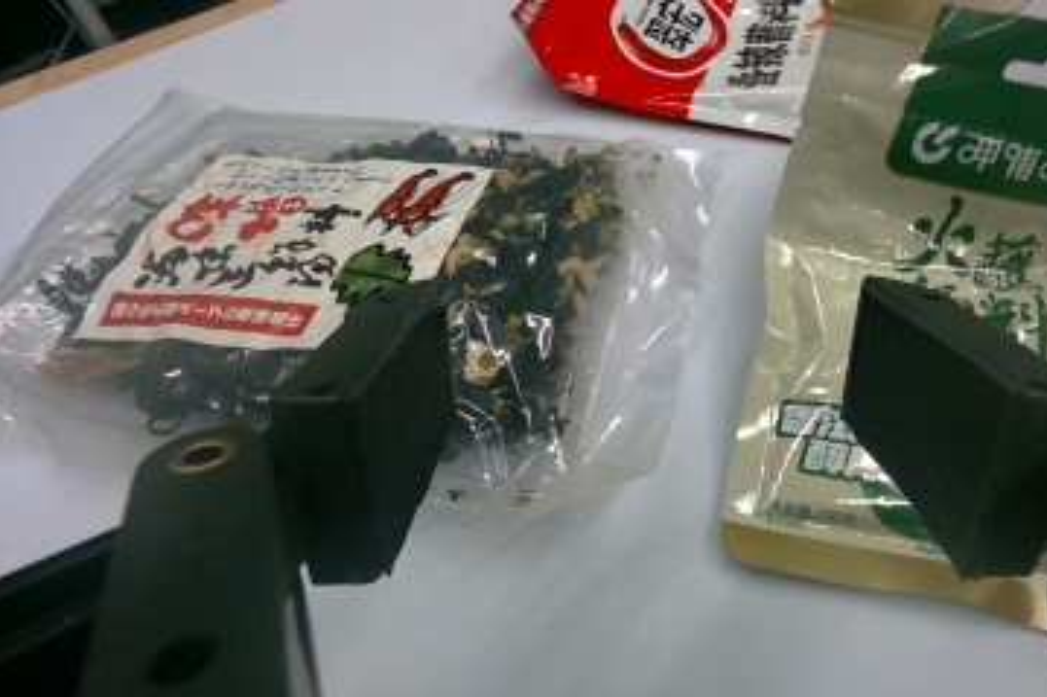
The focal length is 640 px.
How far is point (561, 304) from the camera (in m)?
0.21
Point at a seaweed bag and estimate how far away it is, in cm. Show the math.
Location: (246, 220)
Opposite edges: (10, 264), (682, 336)
Apparent span = √((682 - 10)² + (336 - 264)²) = 676 px
Physical span ≈ 24.9 cm
Depth = focal length · physical span / apparent span = 640 · 24.9 / 676 = 23.6 cm
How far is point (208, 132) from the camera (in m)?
0.28
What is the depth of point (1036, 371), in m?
0.08
